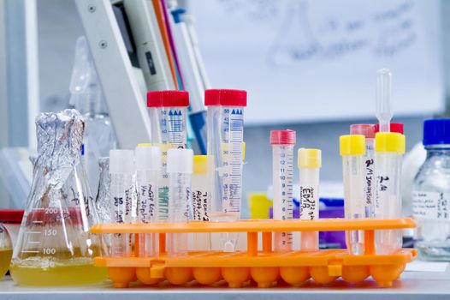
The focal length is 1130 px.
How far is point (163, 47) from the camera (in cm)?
118.7
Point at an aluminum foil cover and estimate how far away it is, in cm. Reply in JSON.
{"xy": [56, 150], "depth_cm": 88.1}
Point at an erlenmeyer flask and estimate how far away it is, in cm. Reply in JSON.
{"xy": [57, 211], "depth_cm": 86.8}
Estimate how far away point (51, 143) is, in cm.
88.0
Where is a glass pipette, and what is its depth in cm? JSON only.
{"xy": [383, 99], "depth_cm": 86.2}
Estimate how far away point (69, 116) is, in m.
0.878
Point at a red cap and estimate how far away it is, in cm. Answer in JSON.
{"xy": [168, 99], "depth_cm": 88.4}
